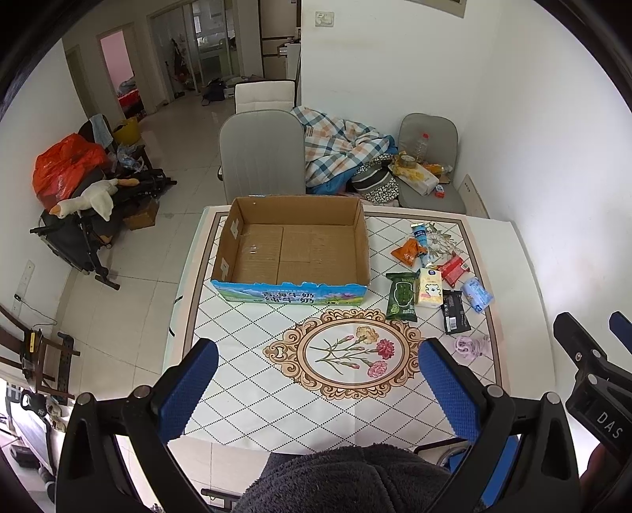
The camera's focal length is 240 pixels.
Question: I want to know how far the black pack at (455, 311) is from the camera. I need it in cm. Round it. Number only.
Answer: 54

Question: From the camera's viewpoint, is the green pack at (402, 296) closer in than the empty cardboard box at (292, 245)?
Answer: Yes

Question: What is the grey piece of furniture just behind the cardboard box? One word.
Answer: Chair

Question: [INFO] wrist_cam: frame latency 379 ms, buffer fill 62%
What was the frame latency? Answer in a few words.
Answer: 379 ms

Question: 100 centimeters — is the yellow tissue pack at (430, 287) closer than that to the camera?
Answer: Yes

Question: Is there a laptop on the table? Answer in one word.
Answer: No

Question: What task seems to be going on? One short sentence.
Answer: Small packets on the table seem about to be packed into the open cardboard box.

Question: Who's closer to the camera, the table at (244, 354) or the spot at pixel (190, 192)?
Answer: table at (244, 354)

